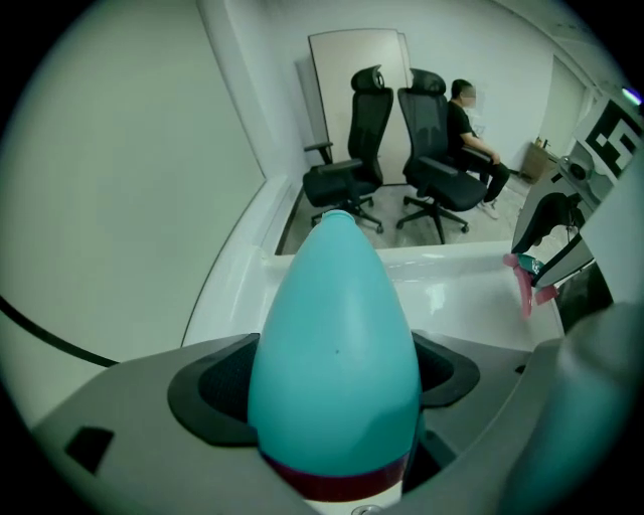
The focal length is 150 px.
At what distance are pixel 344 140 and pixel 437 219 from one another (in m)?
1.265

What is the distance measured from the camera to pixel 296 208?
155.8cm

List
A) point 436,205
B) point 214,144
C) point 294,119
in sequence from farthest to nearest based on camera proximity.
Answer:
point 294,119 > point 436,205 > point 214,144

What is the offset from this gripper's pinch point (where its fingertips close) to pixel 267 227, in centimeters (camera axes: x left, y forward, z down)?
(43.3, 92.8, -27.3)

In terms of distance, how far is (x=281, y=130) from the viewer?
1244 mm

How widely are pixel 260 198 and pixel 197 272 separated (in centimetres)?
74.1

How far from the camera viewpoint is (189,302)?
0.641m

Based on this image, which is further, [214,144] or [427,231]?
[427,231]

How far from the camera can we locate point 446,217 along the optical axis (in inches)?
44.14

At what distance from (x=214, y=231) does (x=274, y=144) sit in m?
0.958

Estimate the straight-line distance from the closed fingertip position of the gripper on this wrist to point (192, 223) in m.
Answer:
0.961

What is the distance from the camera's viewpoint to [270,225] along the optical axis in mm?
1076

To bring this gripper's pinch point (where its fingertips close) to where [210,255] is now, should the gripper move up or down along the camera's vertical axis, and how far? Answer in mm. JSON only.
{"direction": "up", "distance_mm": 68}

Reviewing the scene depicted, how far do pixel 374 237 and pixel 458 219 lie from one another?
2.624ft

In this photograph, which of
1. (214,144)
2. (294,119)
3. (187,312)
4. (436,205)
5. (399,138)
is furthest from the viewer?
(294,119)

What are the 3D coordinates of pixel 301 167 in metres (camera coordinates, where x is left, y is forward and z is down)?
(0.332, 1.818, -1.201)

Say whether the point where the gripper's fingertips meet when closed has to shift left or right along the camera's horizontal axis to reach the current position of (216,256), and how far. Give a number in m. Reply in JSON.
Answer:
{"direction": "left", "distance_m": 0.686}

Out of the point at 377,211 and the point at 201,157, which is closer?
the point at 201,157

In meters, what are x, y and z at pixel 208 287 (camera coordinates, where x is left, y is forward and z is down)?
(0.651, 0.714, 0.159)

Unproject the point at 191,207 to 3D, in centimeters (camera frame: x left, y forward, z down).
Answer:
(74.2, 65.5, -28.0)

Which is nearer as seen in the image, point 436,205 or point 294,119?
point 436,205

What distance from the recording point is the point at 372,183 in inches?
37.36

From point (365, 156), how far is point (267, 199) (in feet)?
2.636

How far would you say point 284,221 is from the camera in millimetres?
1307

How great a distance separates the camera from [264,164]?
1.286 metres

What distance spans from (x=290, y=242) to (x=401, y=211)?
1099 millimetres

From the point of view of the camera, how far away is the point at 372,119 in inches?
28.36
